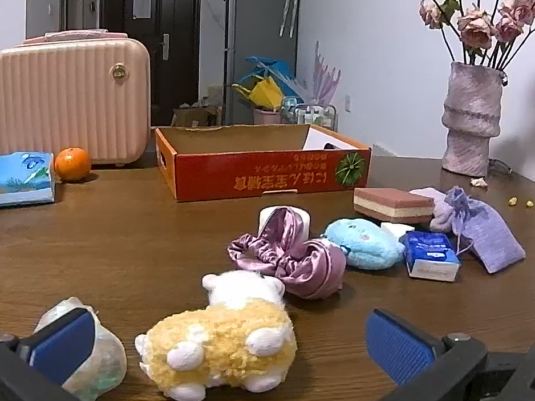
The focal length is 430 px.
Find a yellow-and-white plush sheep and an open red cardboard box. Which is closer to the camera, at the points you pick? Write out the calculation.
Yellow-and-white plush sheep: at (219, 347), depth ≈ 25.6 cm
Open red cardboard box: at (263, 162), depth ≈ 62.8 cm
Comparison: 25.6 < 62.8
Closer to the camera: yellow-and-white plush sheep
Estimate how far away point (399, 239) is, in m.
0.478
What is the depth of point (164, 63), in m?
4.774
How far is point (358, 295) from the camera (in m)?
0.397
